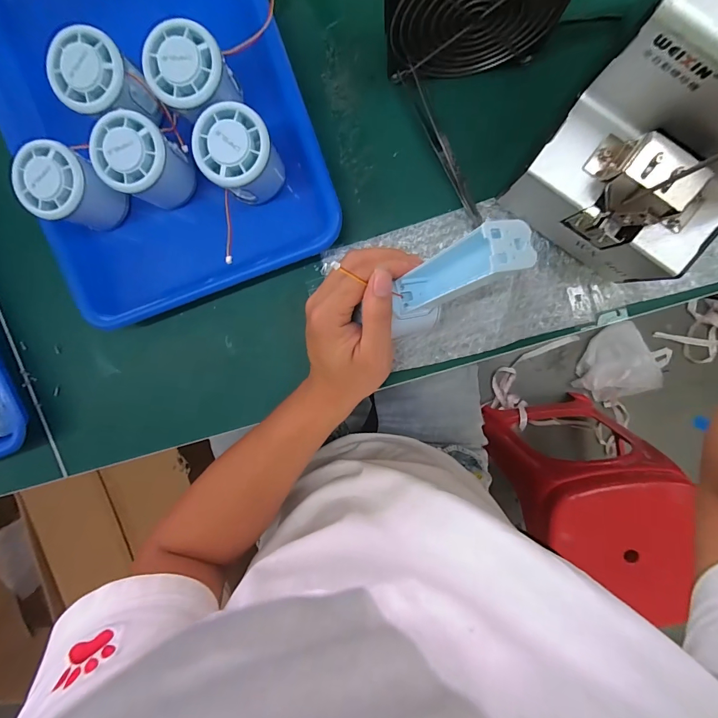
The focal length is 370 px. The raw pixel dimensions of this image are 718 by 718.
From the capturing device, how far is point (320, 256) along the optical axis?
336 millimetres

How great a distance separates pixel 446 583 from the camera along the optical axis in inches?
9.88

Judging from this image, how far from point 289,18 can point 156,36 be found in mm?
115

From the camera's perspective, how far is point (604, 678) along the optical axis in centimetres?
18.4

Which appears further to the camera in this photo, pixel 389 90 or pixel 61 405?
pixel 61 405

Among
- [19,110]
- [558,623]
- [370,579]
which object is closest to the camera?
[558,623]

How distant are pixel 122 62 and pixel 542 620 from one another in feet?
1.547

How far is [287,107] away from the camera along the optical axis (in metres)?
0.302

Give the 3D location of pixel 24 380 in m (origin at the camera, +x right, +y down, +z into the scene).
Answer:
(-0.339, 0.022, 0.373)

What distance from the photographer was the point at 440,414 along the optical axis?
48.4 centimetres

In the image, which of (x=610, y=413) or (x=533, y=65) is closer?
(x=533, y=65)

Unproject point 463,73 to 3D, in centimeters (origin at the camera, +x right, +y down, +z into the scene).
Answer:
(8.5, -23.1, 29.7)

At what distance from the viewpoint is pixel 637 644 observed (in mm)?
190

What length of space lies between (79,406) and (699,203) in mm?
541

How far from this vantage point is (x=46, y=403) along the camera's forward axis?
382 millimetres

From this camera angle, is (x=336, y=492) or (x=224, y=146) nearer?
(x=224, y=146)

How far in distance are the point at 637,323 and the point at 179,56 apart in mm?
1194

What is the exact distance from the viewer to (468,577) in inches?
9.84

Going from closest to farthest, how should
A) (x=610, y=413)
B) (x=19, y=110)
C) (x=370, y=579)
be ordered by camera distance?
(x=370, y=579) → (x=19, y=110) → (x=610, y=413)

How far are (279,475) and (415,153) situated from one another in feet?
1.016

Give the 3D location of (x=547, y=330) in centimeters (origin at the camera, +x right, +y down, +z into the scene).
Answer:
(16.6, -2.5, 32.4)

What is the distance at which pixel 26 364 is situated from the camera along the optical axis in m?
0.373

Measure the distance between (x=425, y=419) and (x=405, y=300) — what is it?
25.2 cm
